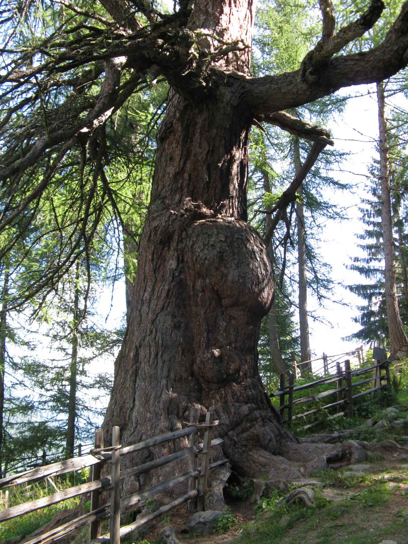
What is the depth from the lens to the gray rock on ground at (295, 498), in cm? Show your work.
Edge pixels: (276, 502), (314, 502)
True size across the view ≈ 38.7 cm
Apparent size = 314 − 276 = 38 px
Focal length ≈ 480 px
Distance from the camera = focal length × true size / apparent size = 480 × 38.7 / 38 = 488.8 cm
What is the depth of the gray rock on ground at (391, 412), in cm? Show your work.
Edge pixels: (382, 413), (399, 413)
True size across the view ≈ 30.9 cm
Apparent size = 399 − 382 = 17 px
Distance from the camera = focal length × true size / apparent size = 480 × 30.9 / 17 = 872.5 cm
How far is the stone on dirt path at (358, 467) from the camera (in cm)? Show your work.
Edge pixels: (349, 468), (370, 467)
True size across the view ≈ 25.7 cm
Apparent size = √((370 − 349)² + (468 − 467)²) = 21 px
Distance from the camera = focal length × true size / apparent size = 480 × 25.7 / 21 = 587.4 cm
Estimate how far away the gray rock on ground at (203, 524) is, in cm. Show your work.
Edge pixels: (187, 519), (221, 519)
True size across the view ≈ 34.7 cm
Apparent size = 221 − 187 = 34 px
Distance from the camera = focal length × true size / apparent size = 480 × 34.7 / 34 = 489.9 cm
